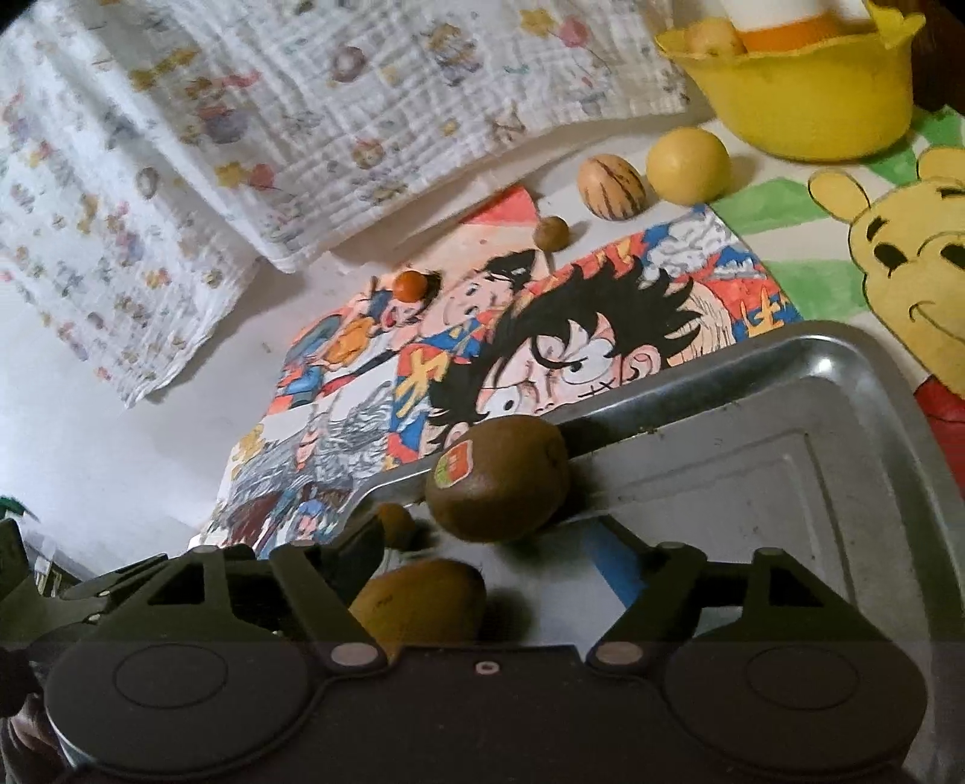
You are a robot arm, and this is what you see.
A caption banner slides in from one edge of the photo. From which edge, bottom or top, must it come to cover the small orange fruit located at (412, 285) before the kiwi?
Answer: top
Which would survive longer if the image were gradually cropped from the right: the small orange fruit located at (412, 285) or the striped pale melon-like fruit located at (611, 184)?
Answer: the small orange fruit
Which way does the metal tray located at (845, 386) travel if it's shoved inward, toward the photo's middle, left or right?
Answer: left
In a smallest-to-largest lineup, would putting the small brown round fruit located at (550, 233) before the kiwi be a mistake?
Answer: no
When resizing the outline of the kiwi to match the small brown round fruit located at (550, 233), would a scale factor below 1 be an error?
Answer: no
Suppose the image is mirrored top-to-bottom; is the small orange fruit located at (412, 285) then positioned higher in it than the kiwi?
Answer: no
